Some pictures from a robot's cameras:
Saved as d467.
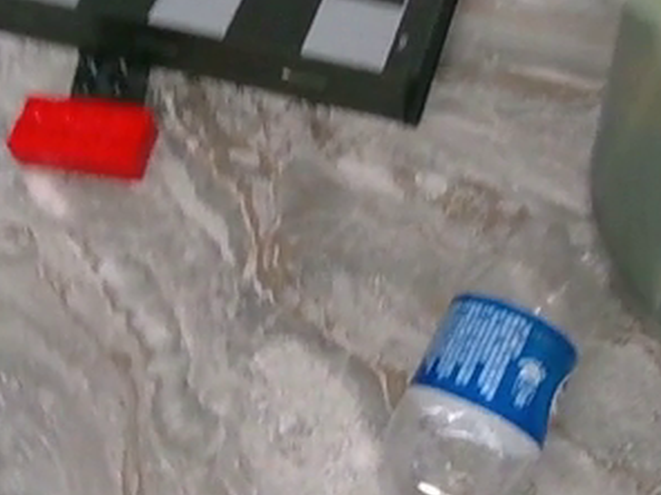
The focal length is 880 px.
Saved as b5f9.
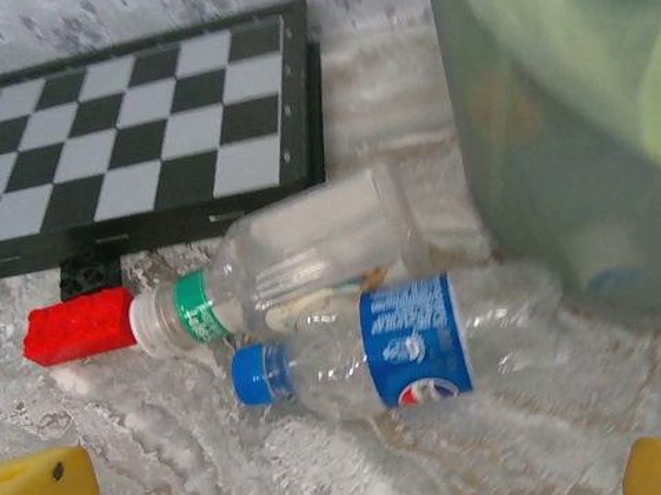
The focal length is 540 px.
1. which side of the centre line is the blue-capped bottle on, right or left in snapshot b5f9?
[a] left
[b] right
[b] right
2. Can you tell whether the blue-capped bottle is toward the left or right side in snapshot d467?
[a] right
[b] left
[a] right
